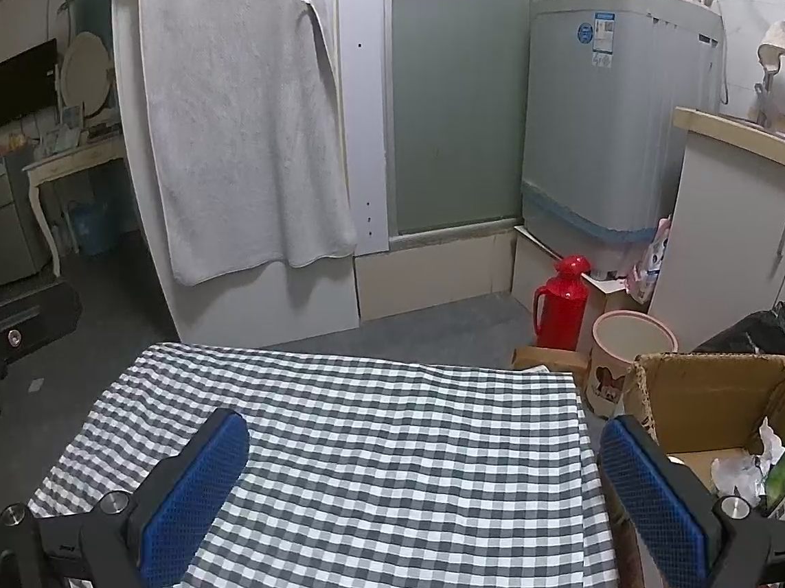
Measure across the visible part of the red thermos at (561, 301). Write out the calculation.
Real size: about 14.3 cm
Opposite edges: (533, 296), (586, 306)
Size in pixels = sqrt((586 - 533)^2 + (306 - 296)^2) = 54 px
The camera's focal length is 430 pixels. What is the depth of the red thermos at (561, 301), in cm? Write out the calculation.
Depth = focal length * real size / size in pixels = 430 * 14.3 / 54 = 113.9 cm
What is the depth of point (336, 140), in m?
1.070
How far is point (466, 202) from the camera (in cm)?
137.8
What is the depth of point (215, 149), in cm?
93.9
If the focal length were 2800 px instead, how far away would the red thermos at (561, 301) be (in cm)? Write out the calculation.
Depth = focal length * real size / size in pixels = 2800 * 14.3 / 54 = 741.5 cm
